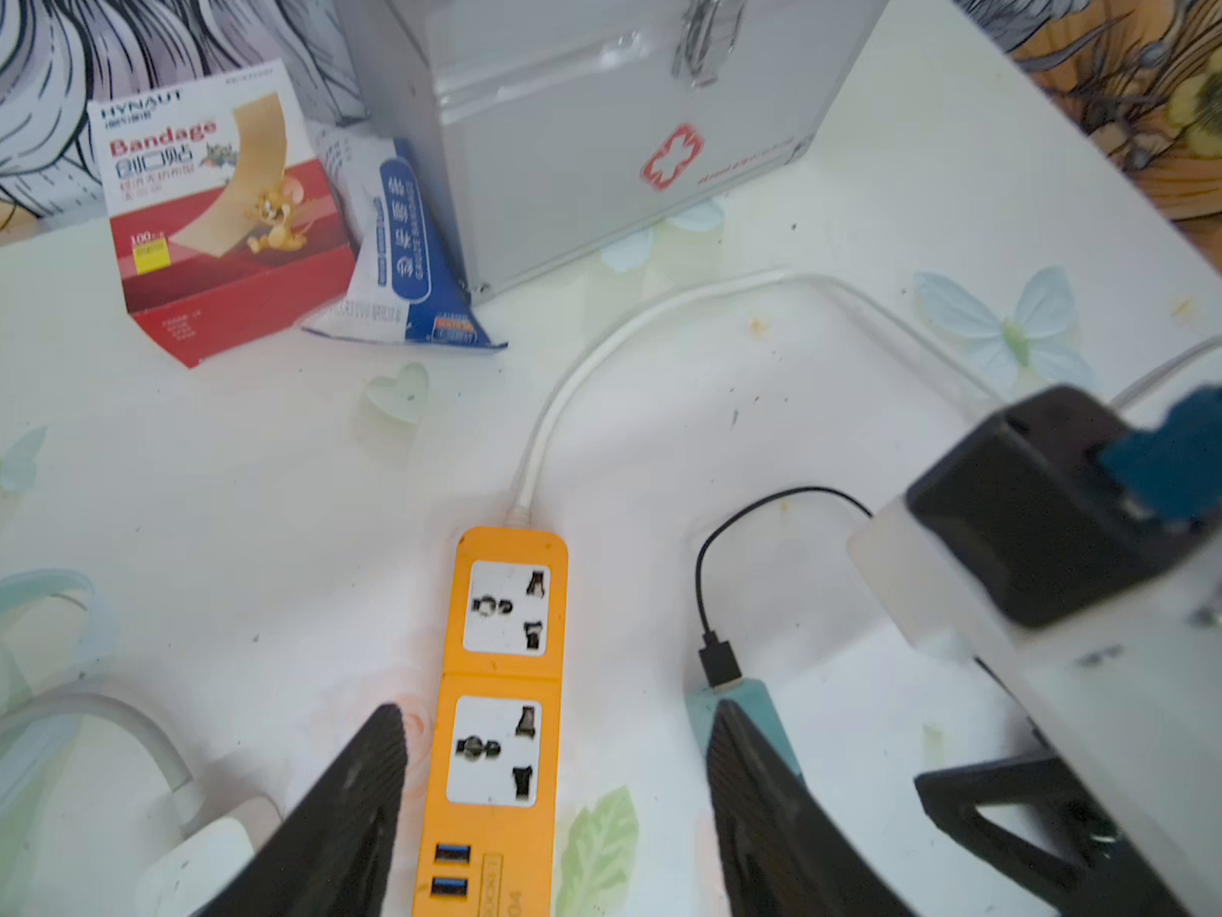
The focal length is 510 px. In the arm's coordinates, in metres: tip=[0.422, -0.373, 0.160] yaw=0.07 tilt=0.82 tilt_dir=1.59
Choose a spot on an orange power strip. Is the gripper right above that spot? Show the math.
Orange power strip: at (498, 717)
Spot straight below the gripper: (546, 686)
Error right in the picture ≈ -0.019 m
Error up in the picture ≈ -0.011 m
Picture right, in the arm's axes = (cos(yaw), sin(yaw)) = (cos(0.07), sin(0.07)) = (0.998, 0.070)
Picture up, in the arm's axes = (-sin(yaw), cos(yaw)) = (-0.070, 0.998)
Move = error right · picture right + error up · picture up = -0.019 · (0.998, 0.070) + (-0.011) · (-0.070, 0.998) = (-0.018, -0.012) m
Goal = tip + move = (0.422, -0.373) + (-0.018, -0.012) = (0.404, -0.385) m
Length of the move = √((-0.018)² + (-0.012)²) = 0.022 m
Lined up (within 0.02 m)? 0.022 ≥ 0.02, so no
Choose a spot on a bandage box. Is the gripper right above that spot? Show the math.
Bandage box: at (234, 256)
Spot straight below the gripper: (546, 686)
Error right in the picture ≈ -0.151 m
Error up in the picture ≈ 0.179 m
Picture right, in the arm's axes = (cos(yaw), sin(yaw)) = (cos(0.07), sin(0.07)) = (0.998, 0.070)
Picture up, in the arm's axes = (-sin(yaw), cos(yaw)) = (-0.070, 0.998)
Move = error right · picture right + error up · picture up = -0.151 · (0.998, 0.070) + 0.179 · (-0.070, 0.998) = (-0.163, 0.168) m
Goal = tip + move = (0.422, -0.373) + (-0.163, 0.168) = (0.259, -0.205) m
Length of the move = √((-0.163)² + 0.168²) = 0.234 m
Lined up (within 0.02 m)? 0.234 ≥ 0.02, so no
